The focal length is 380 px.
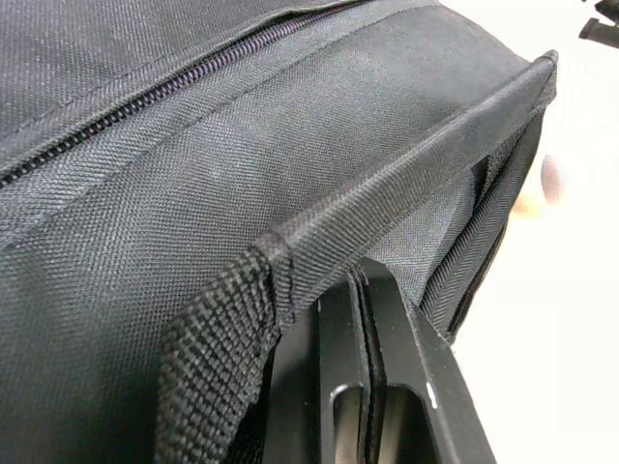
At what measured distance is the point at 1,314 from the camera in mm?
67

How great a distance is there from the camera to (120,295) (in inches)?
2.92

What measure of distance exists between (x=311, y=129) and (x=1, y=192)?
0.234 feet

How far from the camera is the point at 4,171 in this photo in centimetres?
7.1

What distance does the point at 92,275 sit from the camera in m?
0.074

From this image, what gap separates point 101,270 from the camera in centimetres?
7.5

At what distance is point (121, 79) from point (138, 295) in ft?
0.169

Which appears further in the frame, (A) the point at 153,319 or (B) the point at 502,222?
(B) the point at 502,222

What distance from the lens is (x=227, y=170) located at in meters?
0.091

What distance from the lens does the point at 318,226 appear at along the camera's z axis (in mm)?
67

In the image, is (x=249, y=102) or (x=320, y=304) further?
(x=249, y=102)

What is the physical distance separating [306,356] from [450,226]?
7.6cm

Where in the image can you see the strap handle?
(387, 185)

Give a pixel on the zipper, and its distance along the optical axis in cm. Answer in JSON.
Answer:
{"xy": [145, 102], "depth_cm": 8.8}

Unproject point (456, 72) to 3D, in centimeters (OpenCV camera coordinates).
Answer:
(5.7, -6.2, 14.7)

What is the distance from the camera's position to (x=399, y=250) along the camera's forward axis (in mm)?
104

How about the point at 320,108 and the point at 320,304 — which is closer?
the point at 320,304

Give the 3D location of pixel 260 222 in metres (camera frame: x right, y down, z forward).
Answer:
(-0.011, -0.002, 0.088)

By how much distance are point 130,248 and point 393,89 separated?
95 mm
